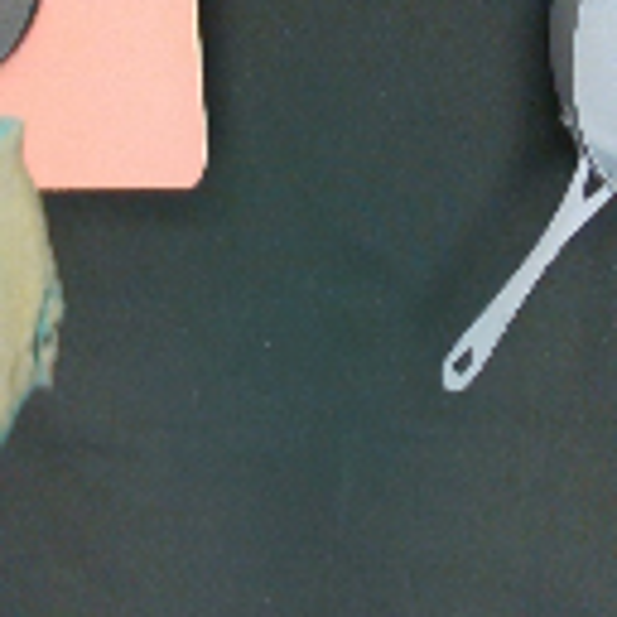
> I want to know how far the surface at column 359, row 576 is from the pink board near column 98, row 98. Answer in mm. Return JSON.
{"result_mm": 243}
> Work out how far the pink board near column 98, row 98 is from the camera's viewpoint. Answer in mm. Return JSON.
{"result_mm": 266}
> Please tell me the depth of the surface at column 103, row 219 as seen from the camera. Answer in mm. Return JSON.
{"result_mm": 294}
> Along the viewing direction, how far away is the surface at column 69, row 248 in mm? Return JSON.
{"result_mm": 299}
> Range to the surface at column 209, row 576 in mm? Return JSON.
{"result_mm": 348}
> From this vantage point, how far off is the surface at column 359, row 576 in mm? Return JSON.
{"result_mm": 352}
